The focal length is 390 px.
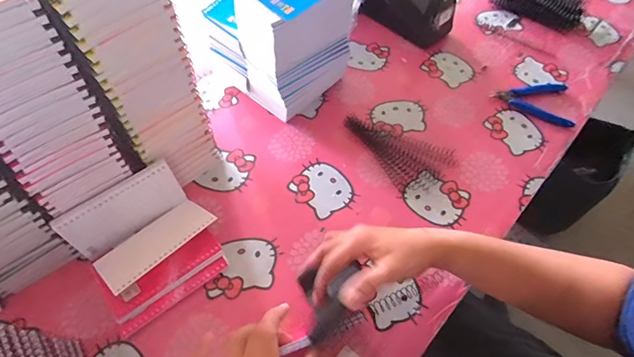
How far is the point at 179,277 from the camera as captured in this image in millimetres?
444

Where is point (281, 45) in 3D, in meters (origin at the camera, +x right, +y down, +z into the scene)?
(-0.043, -0.162, 0.469)

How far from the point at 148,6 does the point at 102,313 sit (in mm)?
333

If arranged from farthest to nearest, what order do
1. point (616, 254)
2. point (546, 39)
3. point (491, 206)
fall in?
point (616, 254)
point (546, 39)
point (491, 206)

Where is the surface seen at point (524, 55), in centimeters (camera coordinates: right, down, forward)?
(36.0, -21.4, 66.7)

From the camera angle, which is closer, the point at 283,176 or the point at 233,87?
the point at 283,176

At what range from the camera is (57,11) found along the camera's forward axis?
0.990 ft

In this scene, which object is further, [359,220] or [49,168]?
[359,220]

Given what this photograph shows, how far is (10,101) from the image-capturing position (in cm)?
31.8

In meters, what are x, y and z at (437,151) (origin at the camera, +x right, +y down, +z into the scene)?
(0.169, -0.038, 0.541)

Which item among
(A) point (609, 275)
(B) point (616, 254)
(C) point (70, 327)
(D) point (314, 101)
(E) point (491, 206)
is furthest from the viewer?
(B) point (616, 254)

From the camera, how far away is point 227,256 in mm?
468

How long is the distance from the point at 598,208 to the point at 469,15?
1020mm

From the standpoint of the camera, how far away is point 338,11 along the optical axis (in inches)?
19.59

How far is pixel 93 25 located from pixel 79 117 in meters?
0.09

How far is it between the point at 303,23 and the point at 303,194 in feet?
0.71

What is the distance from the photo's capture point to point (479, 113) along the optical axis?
23.53 inches

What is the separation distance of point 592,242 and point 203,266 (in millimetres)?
1424

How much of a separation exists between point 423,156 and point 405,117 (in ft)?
0.27

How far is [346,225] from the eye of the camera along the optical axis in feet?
1.60

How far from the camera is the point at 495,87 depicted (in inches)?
24.52

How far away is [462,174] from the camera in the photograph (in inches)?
21.02
